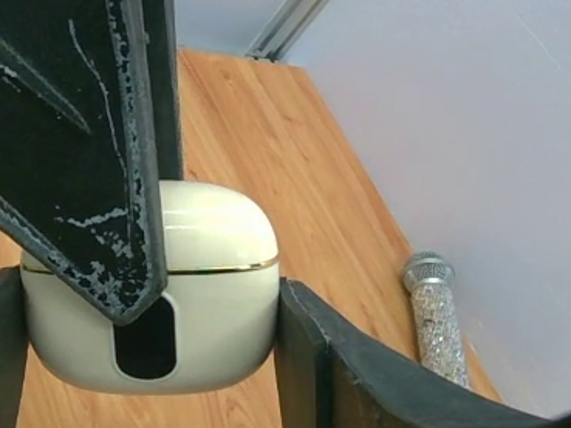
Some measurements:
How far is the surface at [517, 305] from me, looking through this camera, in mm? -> 703 mm
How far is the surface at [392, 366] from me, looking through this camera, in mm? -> 95 mm
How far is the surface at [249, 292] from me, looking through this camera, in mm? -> 129 mm
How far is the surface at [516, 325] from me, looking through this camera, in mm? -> 705 mm
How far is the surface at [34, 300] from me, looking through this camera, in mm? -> 126 mm
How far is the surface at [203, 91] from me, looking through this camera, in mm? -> 717 mm
